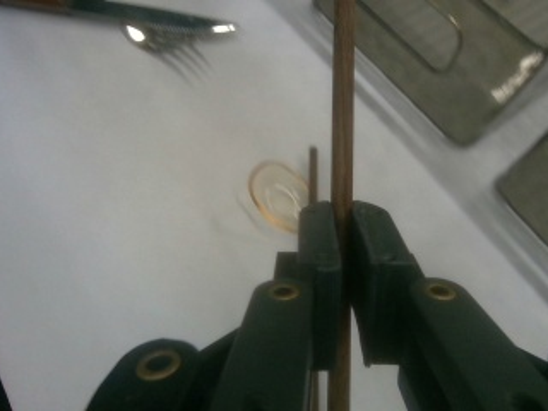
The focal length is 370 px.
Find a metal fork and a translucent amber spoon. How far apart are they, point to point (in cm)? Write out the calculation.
Metal fork: pixel (170, 40), depth ≈ 23.4 cm
Translucent amber spoon: pixel (279, 196), depth ≈ 19.8 cm
Offset in the image plane ≈ 12.3 cm
Depth offset = 23.4 - 19.8 = 3.6 cm
Total distance = sqrt(offset in the image plane^2 + depth offset^2) = sqrt(12.3^2 + 3.6^2) = 12.8 cm
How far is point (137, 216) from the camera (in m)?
0.187
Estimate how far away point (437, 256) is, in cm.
19.2
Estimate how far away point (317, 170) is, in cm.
20.6
